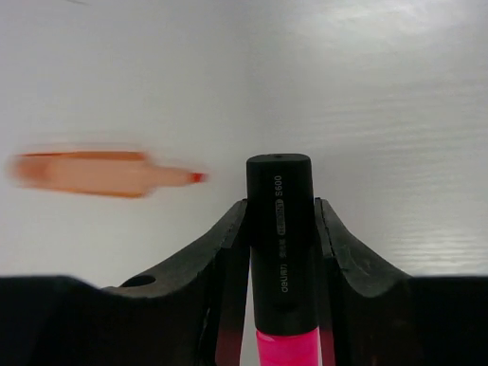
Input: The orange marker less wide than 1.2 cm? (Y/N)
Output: N
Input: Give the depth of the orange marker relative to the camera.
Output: 22.9 cm
